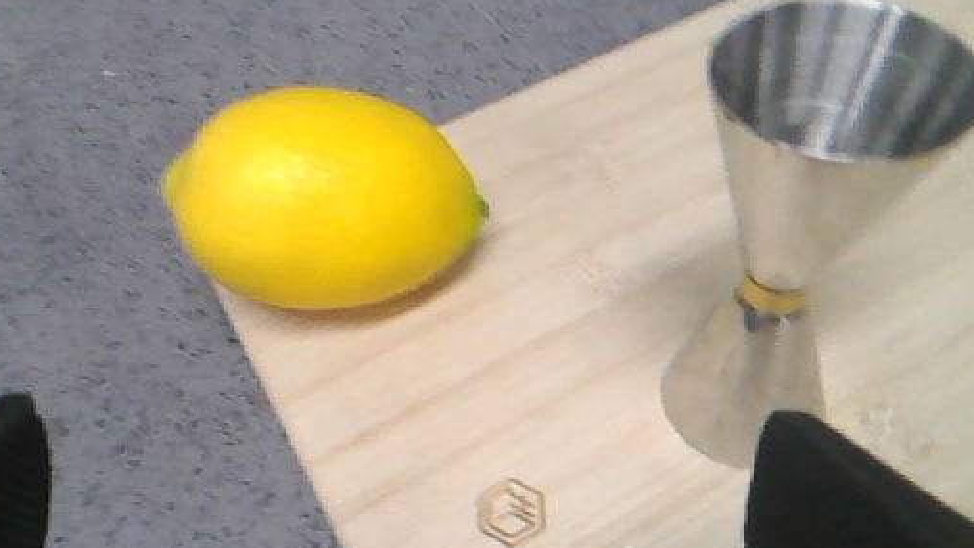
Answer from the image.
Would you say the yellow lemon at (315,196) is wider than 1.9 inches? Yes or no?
yes

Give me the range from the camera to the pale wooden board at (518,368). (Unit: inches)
10.5 inches

